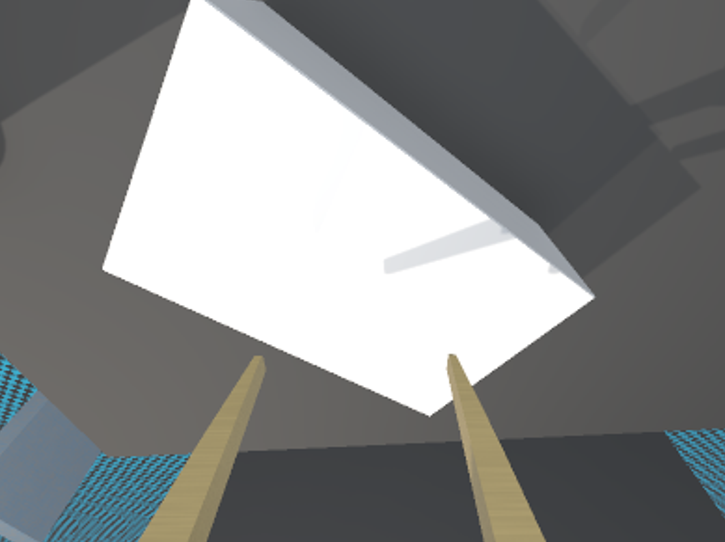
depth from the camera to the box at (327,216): 165 mm
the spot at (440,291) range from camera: 187 mm
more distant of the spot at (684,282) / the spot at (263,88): the spot at (684,282)
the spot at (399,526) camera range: 526 mm
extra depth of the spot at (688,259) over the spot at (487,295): 81 mm
